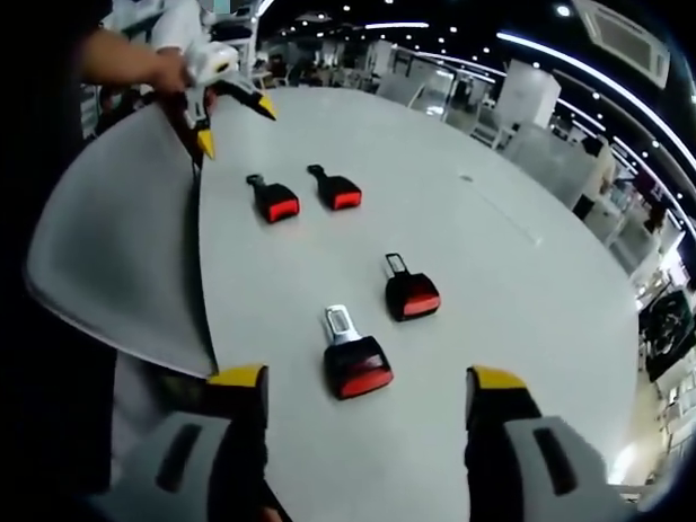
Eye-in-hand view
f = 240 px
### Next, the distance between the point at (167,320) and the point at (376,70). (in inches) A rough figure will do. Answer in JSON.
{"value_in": 234}

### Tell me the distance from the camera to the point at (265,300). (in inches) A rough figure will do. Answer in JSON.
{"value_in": 9}

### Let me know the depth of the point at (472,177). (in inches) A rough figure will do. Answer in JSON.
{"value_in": 22}

